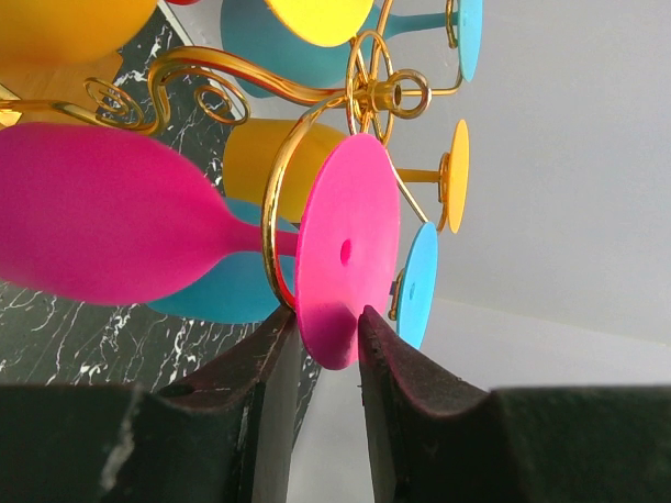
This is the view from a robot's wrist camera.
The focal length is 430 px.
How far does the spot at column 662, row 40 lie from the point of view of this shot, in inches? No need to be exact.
Depth: 15 in.
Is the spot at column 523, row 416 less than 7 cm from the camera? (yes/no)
Yes.
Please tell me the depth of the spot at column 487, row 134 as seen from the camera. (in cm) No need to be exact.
53 cm.
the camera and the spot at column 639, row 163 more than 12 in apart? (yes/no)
Yes.
